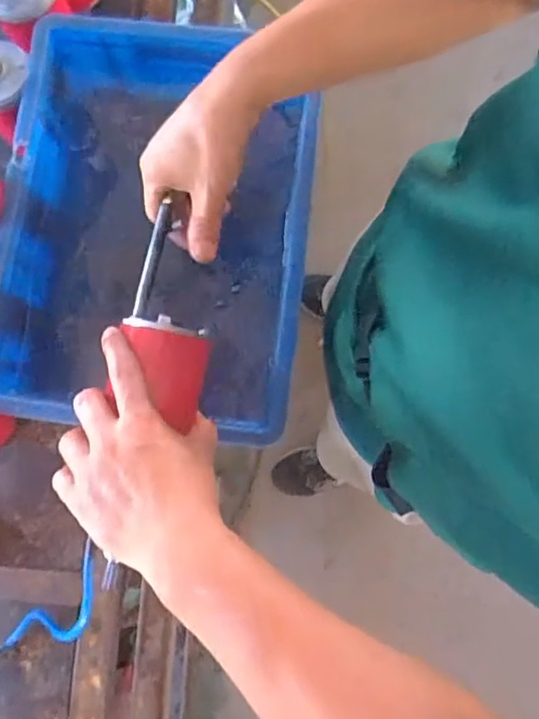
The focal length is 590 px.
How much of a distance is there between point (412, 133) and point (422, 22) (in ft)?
3.601

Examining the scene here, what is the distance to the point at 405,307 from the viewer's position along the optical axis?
428 mm

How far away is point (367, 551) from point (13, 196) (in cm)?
114.1

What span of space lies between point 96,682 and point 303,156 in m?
0.582

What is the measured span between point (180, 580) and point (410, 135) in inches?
52.42

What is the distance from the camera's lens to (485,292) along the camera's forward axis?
1.081ft

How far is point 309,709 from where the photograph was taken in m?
0.342

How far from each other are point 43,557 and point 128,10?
2.244 feet

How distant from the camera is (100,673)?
0.652 metres

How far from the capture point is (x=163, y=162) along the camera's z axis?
0.459 meters

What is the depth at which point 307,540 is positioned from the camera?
141.6cm

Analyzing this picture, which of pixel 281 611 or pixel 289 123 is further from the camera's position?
pixel 289 123

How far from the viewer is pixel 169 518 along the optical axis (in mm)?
401

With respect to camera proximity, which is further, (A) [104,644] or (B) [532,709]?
(B) [532,709]

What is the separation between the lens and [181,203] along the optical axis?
1.620ft

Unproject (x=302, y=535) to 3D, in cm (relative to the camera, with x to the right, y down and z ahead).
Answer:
(7.3, 39.8, 141.5)

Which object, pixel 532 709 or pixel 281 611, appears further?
pixel 532 709

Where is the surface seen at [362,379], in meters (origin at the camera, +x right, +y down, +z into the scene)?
(0.077, 0.015, 0.510)

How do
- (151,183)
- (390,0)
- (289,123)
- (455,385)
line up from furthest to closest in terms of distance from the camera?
(289,123), (151,183), (390,0), (455,385)

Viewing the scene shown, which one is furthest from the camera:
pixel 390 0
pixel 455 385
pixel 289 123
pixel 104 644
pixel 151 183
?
pixel 104 644

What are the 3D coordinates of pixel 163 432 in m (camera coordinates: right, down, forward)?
(-0.078, 0.052, 0.431)

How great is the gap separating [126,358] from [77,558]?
1.059ft

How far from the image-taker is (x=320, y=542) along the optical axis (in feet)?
4.643
